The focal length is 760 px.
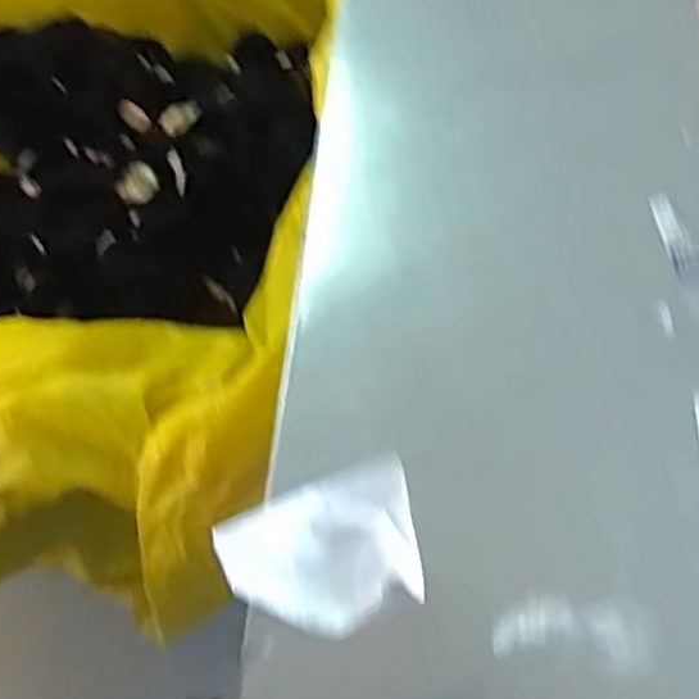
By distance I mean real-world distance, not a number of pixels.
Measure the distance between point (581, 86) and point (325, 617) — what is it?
13.10 inches

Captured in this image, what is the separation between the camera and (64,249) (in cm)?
73.4

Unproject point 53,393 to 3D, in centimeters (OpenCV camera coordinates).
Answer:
(-19.6, 2.7, 55.9)

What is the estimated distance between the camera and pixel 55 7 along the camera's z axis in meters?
0.801

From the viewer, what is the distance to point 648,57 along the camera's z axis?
17.36 inches

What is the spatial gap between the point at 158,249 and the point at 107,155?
140 millimetres

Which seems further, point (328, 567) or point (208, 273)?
point (208, 273)

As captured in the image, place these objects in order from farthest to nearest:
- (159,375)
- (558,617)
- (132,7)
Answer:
(132,7) → (159,375) → (558,617)

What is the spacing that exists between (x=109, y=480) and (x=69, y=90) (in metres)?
0.416

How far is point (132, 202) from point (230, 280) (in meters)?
0.122

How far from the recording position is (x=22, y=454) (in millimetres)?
564

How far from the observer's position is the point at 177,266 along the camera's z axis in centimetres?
73.2

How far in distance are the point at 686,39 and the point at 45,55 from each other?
60.2 cm

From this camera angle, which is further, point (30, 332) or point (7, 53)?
point (7, 53)

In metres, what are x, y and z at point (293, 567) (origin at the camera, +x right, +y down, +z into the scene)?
(-0.022, 0.091, 0.341)

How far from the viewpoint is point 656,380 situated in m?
0.369

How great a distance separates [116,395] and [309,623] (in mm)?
285

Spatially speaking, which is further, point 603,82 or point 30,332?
point 30,332

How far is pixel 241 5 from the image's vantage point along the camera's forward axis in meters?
0.866

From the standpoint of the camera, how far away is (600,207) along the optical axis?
0.409 m

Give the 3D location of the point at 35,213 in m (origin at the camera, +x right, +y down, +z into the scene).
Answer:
(-0.285, -0.129, 0.748)

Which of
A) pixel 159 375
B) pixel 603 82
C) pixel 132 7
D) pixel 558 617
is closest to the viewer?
pixel 558 617

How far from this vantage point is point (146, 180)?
767 mm
